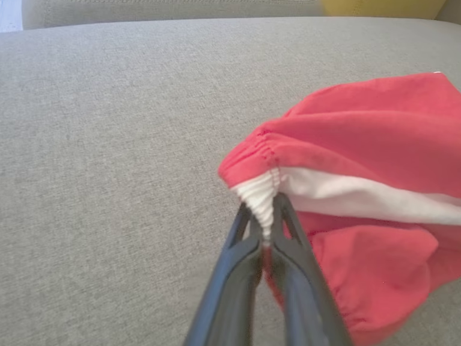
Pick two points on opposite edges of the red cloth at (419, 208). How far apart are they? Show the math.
Physical span ~ 15.8 cm
Edge pixels: (346, 83), (460, 276)
Span in the image = sqrt((460 - 346)**2 + (276 - 83)**2) = 224 px
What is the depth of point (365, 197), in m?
0.118
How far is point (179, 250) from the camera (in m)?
0.164
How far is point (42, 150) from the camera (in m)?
0.185
